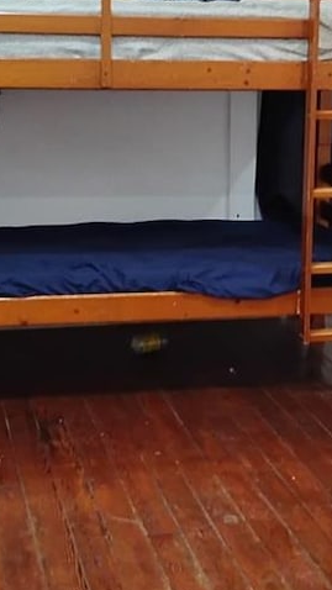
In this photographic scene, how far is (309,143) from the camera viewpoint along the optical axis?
11.0ft

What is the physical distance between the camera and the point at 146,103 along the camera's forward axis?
13.8ft

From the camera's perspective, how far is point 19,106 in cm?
410

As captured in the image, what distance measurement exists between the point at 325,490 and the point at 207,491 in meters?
0.31

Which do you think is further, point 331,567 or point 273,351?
point 273,351

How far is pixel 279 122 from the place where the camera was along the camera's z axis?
14.0ft

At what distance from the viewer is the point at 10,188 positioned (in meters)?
4.16

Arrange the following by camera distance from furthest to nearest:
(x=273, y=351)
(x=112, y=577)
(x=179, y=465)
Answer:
(x=273, y=351), (x=179, y=465), (x=112, y=577)

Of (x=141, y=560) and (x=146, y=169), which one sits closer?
(x=141, y=560)

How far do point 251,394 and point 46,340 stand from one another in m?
0.97

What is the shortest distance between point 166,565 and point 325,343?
74.3 inches

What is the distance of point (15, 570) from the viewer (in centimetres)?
240

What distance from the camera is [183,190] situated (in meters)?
4.33

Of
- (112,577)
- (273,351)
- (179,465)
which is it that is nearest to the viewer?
(112,577)

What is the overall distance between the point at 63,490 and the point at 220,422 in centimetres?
68

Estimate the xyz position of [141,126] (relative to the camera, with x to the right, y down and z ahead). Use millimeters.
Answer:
(-100, -686, 4223)

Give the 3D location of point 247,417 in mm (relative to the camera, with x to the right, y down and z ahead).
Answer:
(261, 390, 3356)

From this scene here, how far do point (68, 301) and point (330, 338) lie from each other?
866 millimetres

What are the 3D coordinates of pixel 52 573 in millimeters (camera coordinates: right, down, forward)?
(-253, 621, 2389)

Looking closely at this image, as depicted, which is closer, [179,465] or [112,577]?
[112,577]

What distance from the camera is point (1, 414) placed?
3.36m

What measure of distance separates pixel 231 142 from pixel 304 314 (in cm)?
115

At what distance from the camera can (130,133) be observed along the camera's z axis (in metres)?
4.22
